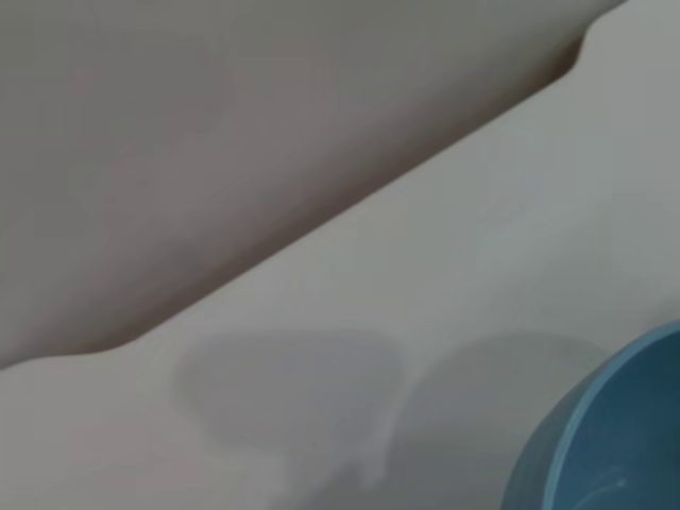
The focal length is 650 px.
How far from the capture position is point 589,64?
0.42m

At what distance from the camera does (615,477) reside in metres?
0.27

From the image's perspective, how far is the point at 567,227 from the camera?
35.9 centimetres

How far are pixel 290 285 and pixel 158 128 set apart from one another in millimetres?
111

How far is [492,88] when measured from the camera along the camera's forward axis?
43.4 centimetres

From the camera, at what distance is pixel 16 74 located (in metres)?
0.22

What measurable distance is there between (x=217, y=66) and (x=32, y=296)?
0.453ft

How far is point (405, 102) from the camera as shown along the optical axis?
0.38 meters

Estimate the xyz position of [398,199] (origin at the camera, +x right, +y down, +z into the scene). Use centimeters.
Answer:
(3.8, -3.4, 37.4)

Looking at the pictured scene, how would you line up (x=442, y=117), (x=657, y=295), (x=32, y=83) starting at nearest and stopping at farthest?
(x=32, y=83)
(x=657, y=295)
(x=442, y=117)

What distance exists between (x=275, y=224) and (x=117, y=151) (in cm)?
12.8

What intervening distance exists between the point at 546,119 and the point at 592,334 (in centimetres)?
14.5

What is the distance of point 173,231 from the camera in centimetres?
33.3

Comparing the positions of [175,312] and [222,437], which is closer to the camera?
[222,437]

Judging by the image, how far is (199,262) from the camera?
0.37 m

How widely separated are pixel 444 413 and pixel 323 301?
0.08 meters

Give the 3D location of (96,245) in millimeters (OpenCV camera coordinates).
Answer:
(-111, -6, 306)

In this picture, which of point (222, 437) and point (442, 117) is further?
point (442, 117)

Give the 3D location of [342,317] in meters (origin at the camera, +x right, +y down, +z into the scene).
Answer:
(0.005, 0.031, 0.335)

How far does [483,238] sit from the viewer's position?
1.172 ft

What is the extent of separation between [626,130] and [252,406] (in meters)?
0.28

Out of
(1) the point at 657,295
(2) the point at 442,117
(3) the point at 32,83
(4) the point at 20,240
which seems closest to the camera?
(3) the point at 32,83

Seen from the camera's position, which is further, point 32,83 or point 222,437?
point 222,437
